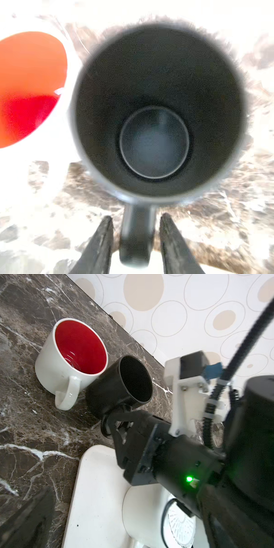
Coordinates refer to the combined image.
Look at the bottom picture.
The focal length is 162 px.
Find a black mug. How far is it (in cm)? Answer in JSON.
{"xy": [117, 386], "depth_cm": 23.4}
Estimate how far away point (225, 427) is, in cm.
13.3
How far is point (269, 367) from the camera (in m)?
0.583
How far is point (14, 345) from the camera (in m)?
0.243
